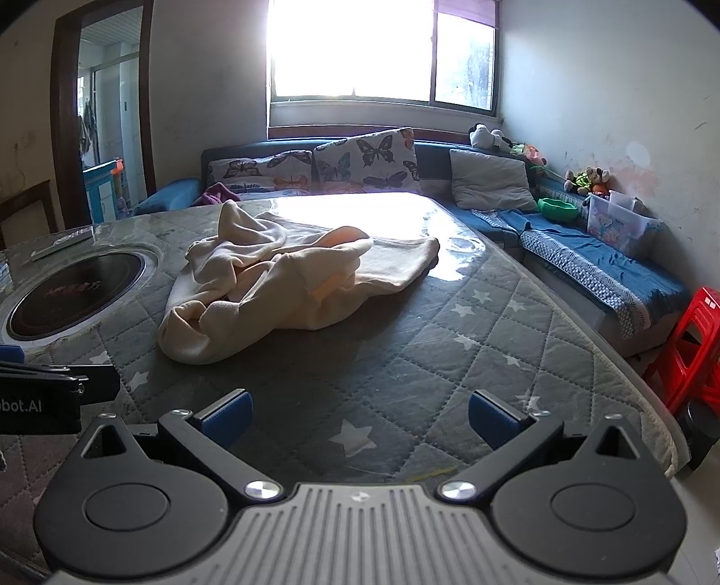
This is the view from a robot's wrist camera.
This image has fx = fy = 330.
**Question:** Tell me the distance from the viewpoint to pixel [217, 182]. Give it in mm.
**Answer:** 1614 millimeters, roughly.

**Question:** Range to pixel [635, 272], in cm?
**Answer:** About 117 centimeters from the camera.

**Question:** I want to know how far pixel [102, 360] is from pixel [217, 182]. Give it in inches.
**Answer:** Somewhere around 66 inches.

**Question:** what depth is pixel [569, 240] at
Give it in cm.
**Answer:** Roughly 145 centimeters.

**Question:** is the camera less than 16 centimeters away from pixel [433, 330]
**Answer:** No

